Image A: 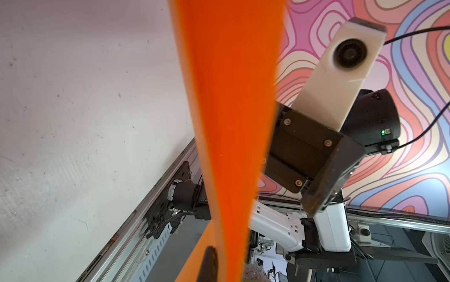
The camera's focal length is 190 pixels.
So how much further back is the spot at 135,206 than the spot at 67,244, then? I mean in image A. 12.0 centimeters, approximately.
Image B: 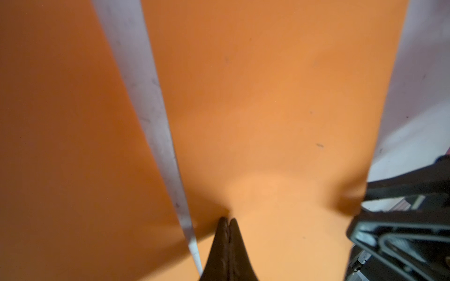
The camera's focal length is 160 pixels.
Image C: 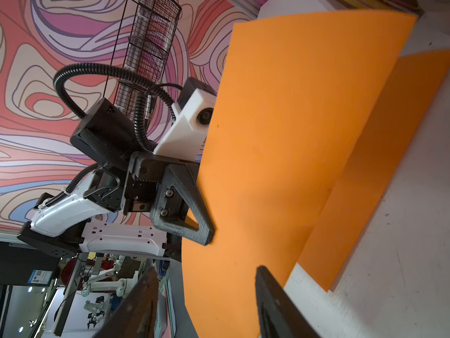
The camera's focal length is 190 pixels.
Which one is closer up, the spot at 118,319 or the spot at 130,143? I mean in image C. The spot at 118,319 is closer.
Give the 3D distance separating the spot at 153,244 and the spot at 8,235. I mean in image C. Roughly 57.7 centimeters in a straight line.
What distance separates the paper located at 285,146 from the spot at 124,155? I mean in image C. My estimate is 21.5 centimeters.
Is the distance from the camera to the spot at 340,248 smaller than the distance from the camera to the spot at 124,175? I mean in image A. No.
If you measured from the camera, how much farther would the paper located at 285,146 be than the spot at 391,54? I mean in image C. That's about 3.1 centimeters.
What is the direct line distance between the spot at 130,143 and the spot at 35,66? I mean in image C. Just about 60.8 centimeters.
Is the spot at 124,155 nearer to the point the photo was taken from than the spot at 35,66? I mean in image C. Yes.
